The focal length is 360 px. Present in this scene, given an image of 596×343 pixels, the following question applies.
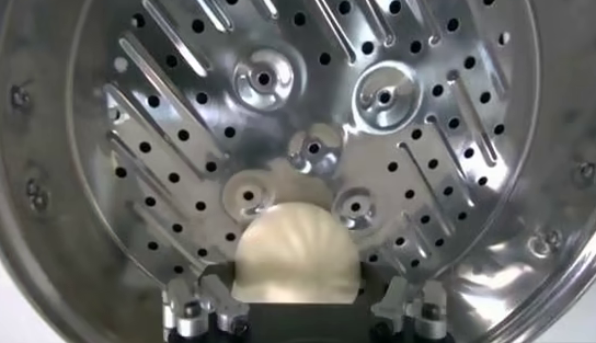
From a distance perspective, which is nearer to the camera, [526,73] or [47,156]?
[47,156]

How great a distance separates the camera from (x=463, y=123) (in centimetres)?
22.9

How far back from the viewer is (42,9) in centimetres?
14.8

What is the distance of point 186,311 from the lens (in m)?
0.14

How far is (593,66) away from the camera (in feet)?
0.62

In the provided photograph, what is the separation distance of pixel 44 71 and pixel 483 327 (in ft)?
0.89

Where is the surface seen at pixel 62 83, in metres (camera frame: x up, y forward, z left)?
(0.045, 0.178, 0.120)

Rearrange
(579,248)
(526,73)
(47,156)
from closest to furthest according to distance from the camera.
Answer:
(47,156) → (579,248) → (526,73)

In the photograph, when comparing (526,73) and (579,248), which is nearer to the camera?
(579,248)

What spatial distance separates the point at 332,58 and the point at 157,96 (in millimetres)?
101

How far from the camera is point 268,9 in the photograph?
0.625 feet

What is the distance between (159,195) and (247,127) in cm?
7.1

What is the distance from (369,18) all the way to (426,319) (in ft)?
0.50

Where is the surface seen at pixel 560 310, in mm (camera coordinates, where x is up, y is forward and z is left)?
(-74, 194, -140)

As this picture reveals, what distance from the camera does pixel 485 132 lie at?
234 mm

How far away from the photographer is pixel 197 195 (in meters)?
0.23

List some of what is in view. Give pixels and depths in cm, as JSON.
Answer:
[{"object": "steamer", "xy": [59, 146], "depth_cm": 18.4}, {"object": "steamed baozi", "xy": [295, 255], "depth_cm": 23.0}]

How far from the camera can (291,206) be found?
0.798 ft
